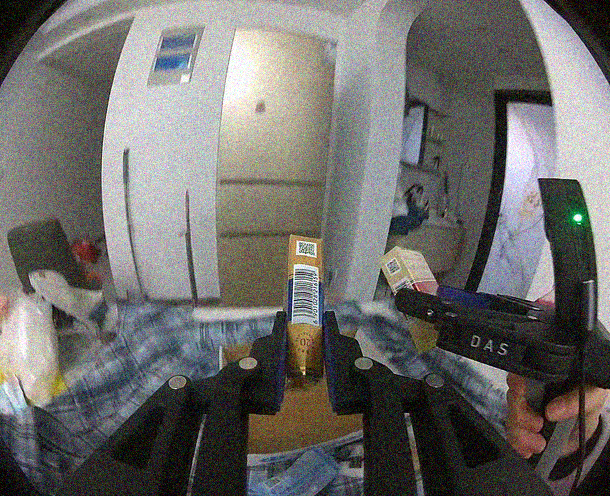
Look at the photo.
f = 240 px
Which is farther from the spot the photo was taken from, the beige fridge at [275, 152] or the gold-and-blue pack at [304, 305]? The beige fridge
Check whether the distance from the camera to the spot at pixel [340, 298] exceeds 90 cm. Yes
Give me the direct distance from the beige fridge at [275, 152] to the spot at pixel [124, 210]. 115.7 cm
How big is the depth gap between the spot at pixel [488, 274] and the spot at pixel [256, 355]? 146.7 cm
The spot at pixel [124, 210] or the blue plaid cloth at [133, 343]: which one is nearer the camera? The blue plaid cloth at [133, 343]
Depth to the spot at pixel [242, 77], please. 79.6 cm
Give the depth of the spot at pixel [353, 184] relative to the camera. 136.0 cm
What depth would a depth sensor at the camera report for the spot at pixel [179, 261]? 150.9 cm
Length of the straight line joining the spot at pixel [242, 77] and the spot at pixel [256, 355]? 113.6 cm
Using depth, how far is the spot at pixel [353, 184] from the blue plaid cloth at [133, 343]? 134.9 cm
